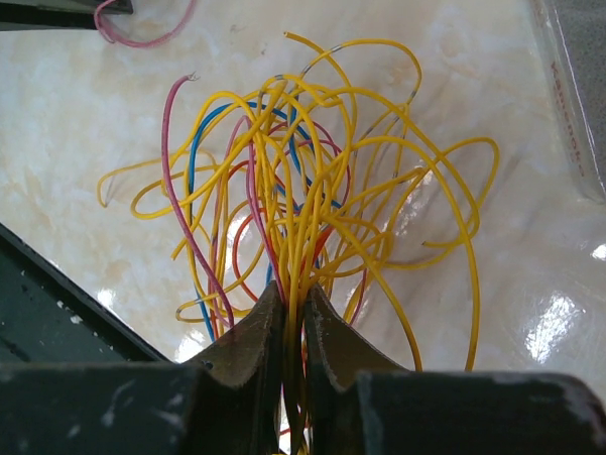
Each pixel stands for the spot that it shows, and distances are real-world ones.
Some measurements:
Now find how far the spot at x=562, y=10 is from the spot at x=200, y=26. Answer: ~17.5 centimeters
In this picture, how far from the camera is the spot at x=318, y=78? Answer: Roughly 19.8 centimeters.
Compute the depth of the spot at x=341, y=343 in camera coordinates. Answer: 8.7 centimeters.
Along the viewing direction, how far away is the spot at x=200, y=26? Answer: About 22.3 centimeters.
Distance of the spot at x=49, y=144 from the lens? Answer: Approximately 27.8 centimeters.
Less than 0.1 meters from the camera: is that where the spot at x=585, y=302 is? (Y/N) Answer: N
